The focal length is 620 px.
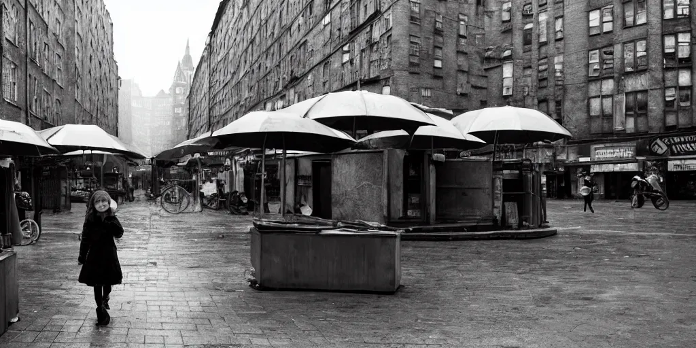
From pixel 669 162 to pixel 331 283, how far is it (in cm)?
3521

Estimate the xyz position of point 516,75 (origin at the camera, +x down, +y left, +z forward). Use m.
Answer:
(-7.29, -12.41, 45.69)

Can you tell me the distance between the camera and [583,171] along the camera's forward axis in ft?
135

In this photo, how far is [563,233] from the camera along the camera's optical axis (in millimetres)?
14898

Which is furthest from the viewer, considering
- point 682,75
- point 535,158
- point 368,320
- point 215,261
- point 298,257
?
point 535,158

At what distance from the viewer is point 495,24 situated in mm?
46344

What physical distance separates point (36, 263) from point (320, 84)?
40.6 meters

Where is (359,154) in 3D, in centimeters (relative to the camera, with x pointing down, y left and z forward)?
(-42, -26, 1359)

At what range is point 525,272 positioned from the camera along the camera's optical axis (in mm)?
8695

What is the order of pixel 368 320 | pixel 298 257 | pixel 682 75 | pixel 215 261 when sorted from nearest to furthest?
pixel 368 320 → pixel 298 257 → pixel 215 261 → pixel 682 75

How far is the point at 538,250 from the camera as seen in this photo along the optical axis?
1141cm

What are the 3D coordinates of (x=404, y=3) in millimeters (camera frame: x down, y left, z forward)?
(-10643, -3548, 38719)

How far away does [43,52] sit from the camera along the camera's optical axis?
3547 cm

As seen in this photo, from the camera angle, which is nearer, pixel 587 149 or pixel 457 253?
pixel 457 253

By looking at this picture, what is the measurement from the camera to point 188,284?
741 cm

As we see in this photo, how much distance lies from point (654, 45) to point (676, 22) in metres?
1.72

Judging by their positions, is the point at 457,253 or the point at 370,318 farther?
the point at 457,253

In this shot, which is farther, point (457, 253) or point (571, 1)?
point (571, 1)

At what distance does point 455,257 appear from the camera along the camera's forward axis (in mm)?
10406

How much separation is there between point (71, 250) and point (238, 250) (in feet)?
9.40

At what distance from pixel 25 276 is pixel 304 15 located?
47624mm

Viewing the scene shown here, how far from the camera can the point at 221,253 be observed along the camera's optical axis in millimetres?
10703

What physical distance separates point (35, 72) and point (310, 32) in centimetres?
2401
